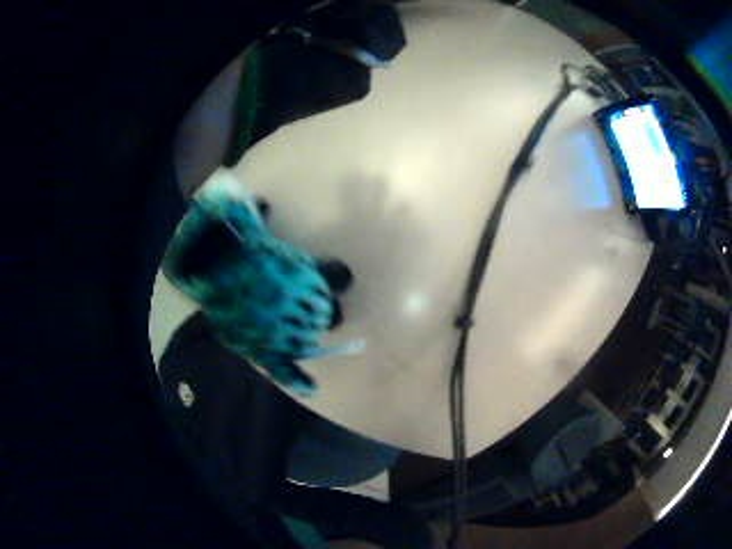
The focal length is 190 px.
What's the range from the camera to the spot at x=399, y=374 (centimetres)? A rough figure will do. 14
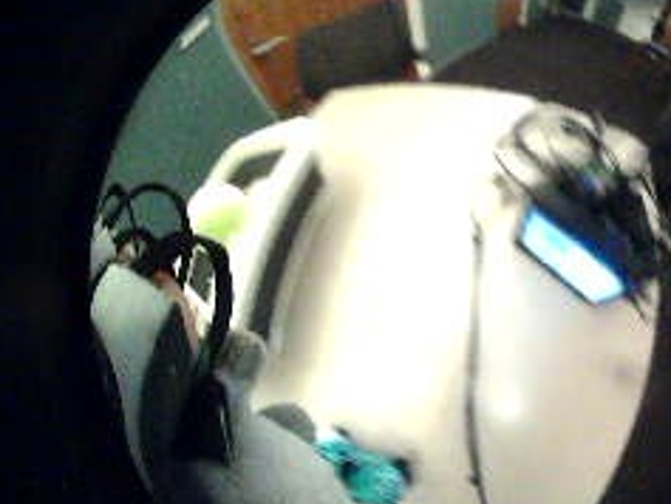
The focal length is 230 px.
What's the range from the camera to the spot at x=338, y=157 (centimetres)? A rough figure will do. 49
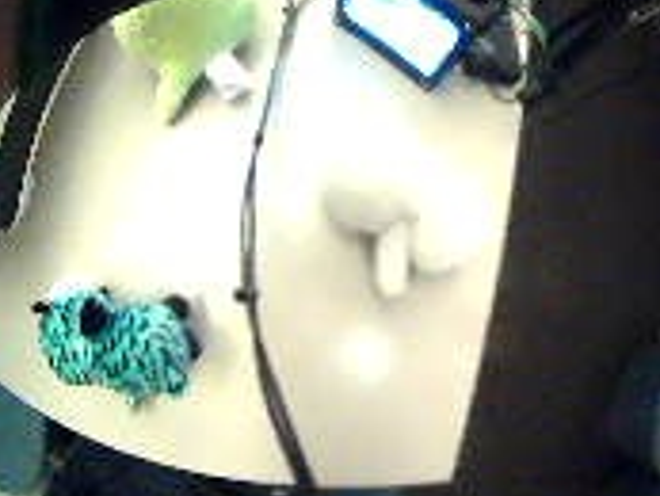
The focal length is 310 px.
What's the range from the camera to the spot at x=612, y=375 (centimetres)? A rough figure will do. 93
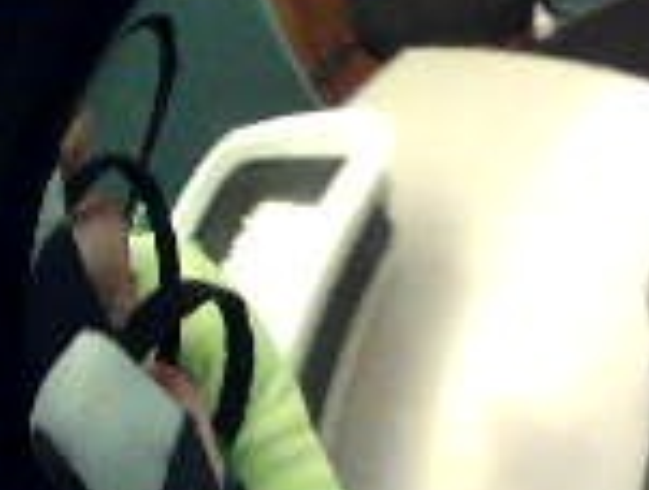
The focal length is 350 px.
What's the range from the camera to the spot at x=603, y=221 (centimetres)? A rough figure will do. 24
